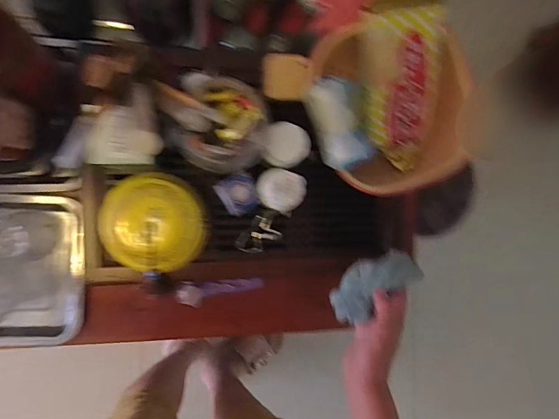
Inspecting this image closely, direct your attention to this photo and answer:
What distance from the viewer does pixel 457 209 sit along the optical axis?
35.04 inches

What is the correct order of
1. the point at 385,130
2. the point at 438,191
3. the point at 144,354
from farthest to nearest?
the point at 144,354, the point at 438,191, the point at 385,130

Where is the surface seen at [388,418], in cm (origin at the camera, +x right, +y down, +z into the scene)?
(11.3, 21.6, 39.0)

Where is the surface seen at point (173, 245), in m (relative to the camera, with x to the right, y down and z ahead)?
(-0.122, 0.042, 0.434)

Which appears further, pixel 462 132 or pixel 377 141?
pixel 462 132

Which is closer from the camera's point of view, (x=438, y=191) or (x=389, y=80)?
(x=389, y=80)

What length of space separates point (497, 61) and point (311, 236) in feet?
3.72

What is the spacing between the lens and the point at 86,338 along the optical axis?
547 millimetres

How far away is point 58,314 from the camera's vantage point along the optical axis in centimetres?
55.9

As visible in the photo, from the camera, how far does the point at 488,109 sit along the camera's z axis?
1243 mm

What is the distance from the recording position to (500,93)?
3.917 ft

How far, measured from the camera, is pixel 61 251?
560 mm

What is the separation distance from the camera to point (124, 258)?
16.84 inches

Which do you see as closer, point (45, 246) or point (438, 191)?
point (45, 246)

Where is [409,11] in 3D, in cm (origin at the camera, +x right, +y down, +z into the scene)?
(14.3, -21.9, 41.8)

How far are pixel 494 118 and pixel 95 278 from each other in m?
1.22

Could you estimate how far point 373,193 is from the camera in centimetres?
46.2

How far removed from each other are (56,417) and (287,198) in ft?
3.51

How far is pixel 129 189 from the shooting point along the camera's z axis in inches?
17.17

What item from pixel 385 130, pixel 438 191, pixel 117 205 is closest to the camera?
pixel 117 205

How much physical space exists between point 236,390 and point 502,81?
1.20 m

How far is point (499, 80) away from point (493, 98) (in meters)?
0.06

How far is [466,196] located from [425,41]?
0.53 m
